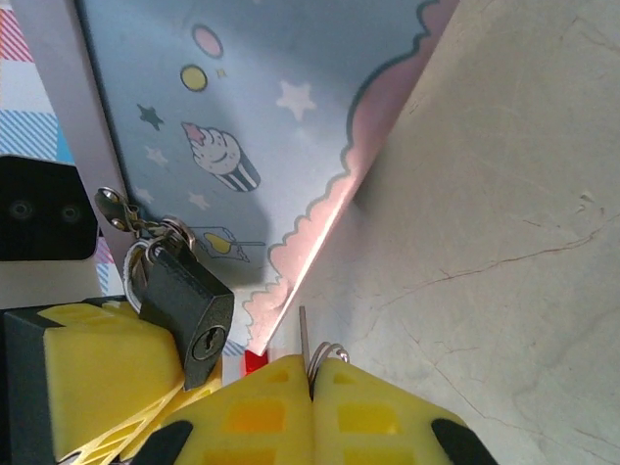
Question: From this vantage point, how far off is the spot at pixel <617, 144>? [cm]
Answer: Close to 9.3 cm.

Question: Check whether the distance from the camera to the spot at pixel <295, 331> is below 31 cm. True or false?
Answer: False

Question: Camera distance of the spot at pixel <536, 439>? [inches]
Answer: Somewhere near 4.5 in.

